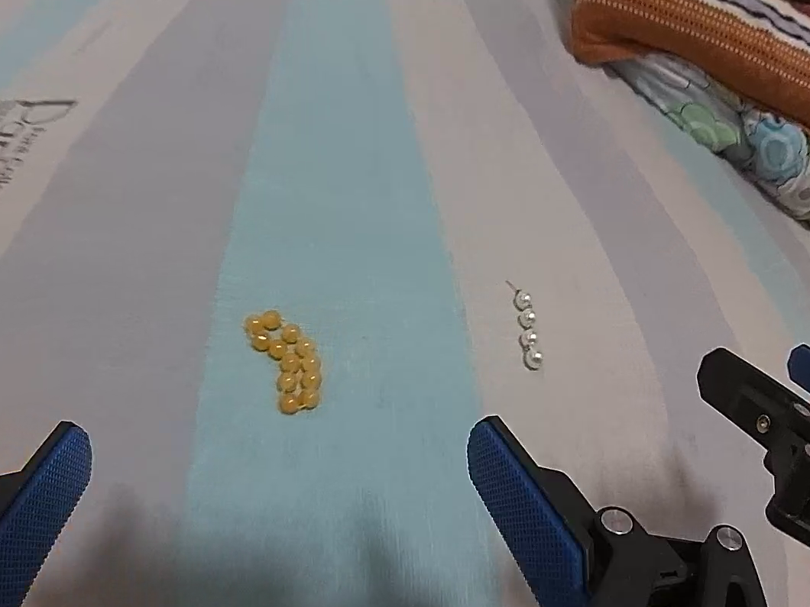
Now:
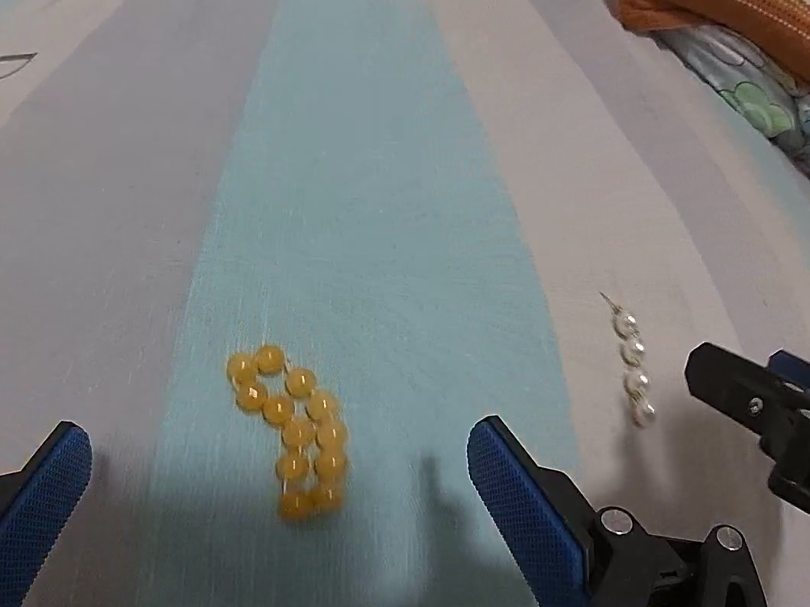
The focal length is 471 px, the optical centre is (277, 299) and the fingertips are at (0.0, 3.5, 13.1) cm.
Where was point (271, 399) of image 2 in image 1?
[272, 343]
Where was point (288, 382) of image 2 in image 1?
[283, 334]
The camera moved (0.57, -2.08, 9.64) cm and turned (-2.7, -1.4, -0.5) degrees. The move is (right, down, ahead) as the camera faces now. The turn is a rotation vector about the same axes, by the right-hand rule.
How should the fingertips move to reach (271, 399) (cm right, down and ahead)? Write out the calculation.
Match in image 1: (272, 343)
Lens distortion: small
Corrected for the turn = (272, 343) rotated by (2.7, 1.4, 0.5) degrees = (283, 321)
Parallax in y = 321 - 399 = -78 px
Pixels from centre = 321 - 299 = 22 px
Depth = (focal length * move down - pixels from centre * move ahead) / parallax = (471 * (-2.08) - 22 * 9.64) / (-78) = (-979.68 - 212.08) / (-78) = -1191.76 / (-78) = 15.3 cm
Right of the camera = (x - centre x) * depth / focal length = (271 - 277) * 15.3 / 471 = -0.2 cm
Down from the camera = (y - centre y) * depth / focal length = (399 - 299) * 15.3 / 471 = 3.2 cm
Offset = (right, down, depth) - fingertips = (-0.2, 3.2, 15.3) - (0.0, 3.5, 13.1) = (-0.2, -0.3, 2.2) cm
Between the fingers? no
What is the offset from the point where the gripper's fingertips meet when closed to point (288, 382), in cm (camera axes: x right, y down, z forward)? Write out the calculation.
Match in image 1: (283, 334)
Lens distortion: small
Corrected for the turn = (283, 334) rotated by (2.7, 1.4, 0.5) degrees = (294, 312)
Parallax in y = 312 - 382 = -70 px
Pixels from centre = 312 - 299 = 13 px
Depth = (focal length * move down - pixels from centre * move ahead) / parallax = (471 * (-2.08) - 13 * 9.64) / (-70) = (-979.68 - 125.32) / (-70) = -1105 / (-70) = 15.8 cm
Right of the camera = (x - centre x) * depth / focal length = (288 - 277) * 15.8 / 471 = 0.4 cm
Down from the camera = (y - centre y) * depth / focal length = (382 - 299) * 15.8 / 471 = 2.8 cm
Offset = (right, down, depth) - fingertips = (0.4, 2.8, 15.8) - (0.0, 3.5, 13.1) = (0.4, -0.7, 2.7) cm
Between the fingers? no
